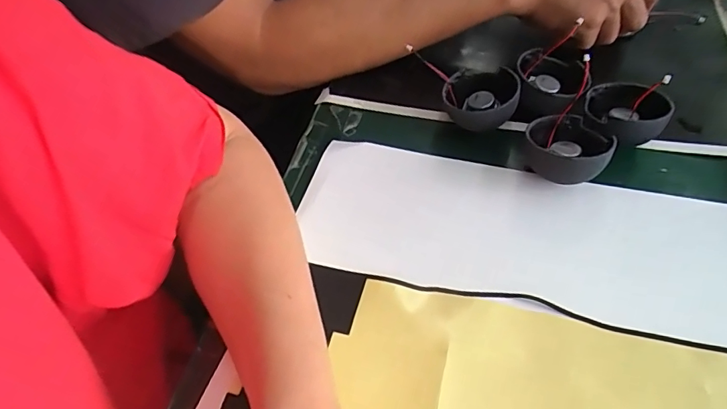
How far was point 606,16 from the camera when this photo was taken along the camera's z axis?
0.42 metres

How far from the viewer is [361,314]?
0.31 meters

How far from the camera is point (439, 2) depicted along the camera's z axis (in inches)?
16.81

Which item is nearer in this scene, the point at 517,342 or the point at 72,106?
the point at 72,106

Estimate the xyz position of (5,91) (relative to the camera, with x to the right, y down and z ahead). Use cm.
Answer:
(-12.9, -4.1, 17.7)

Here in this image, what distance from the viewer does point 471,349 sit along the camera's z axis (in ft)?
0.93

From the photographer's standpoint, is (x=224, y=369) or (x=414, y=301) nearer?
(x=224, y=369)

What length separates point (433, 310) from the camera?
0.992ft

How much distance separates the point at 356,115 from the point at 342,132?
2.8 cm

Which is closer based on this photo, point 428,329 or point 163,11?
point 428,329

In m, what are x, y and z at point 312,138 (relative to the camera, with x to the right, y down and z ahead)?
(-0.043, -0.056, 0.412)

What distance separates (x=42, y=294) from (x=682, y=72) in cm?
51.9

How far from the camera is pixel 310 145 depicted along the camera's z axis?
0.41 meters

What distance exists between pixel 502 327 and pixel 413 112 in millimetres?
211

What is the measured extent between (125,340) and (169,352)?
37 mm

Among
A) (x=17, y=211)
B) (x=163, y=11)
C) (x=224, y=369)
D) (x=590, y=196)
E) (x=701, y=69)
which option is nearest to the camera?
(x=17, y=211)

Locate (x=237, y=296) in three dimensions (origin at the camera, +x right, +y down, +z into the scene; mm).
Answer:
(-67, 50, 264)

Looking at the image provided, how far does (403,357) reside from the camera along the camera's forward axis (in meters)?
0.29

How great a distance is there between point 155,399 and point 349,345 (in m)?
0.13

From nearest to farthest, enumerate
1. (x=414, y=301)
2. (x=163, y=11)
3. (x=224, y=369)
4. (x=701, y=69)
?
1. (x=224, y=369)
2. (x=414, y=301)
3. (x=163, y=11)
4. (x=701, y=69)

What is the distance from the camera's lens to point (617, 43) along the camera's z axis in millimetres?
484

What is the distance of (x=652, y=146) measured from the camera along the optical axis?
1.290 ft

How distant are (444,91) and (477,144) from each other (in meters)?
0.05
